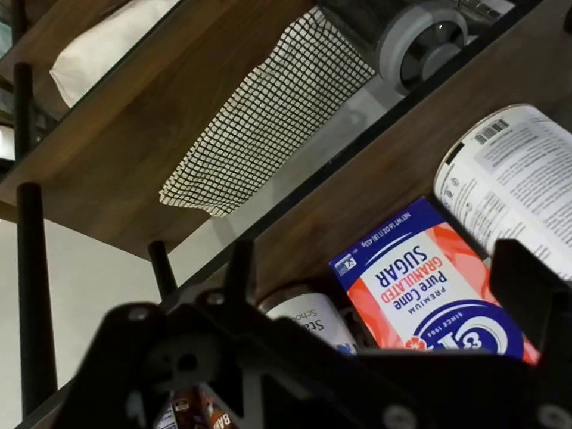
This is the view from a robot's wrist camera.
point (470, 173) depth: 31 centimeters
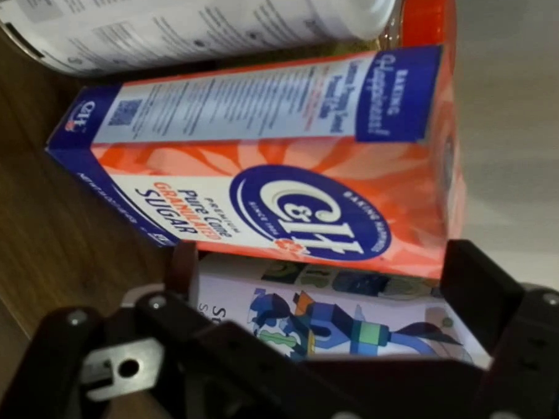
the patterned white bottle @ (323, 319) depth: 23 centimeters
